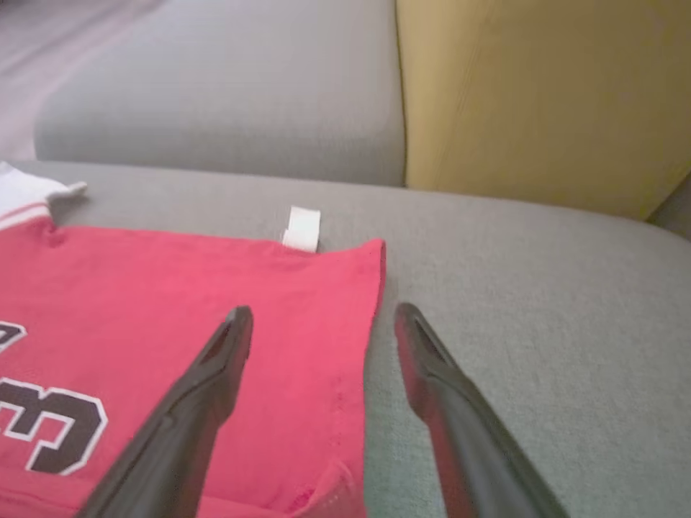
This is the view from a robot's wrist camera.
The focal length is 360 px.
[INFO] deeper object, the spot at pixel (625,129) vs the garment at pixel (145,280): The spot at pixel (625,129)
[INFO] real distance the garment at pixel (145,280) to the spot at pixel (148,384): 7.8 cm
[INFO] depth of the spot at pixel (208,244): 25.6 cm
[INFO] depth to the spot at pixel (683,349): 24.5 cm
[INFO] the spot at pixel (268,136) distance to camera: 47.5 cm
[INFO] larger camera distance the spot at pixel (353,384) or the spot at pixel (124,83): The spot at pixel (124,83)
[INFO] sensor-to-spot at pixel (148,384) distance: 18.2 cm
[INFO] est. distance the spot at pixel (683,349) to the spot at pixel (268,136): 46.1 cm
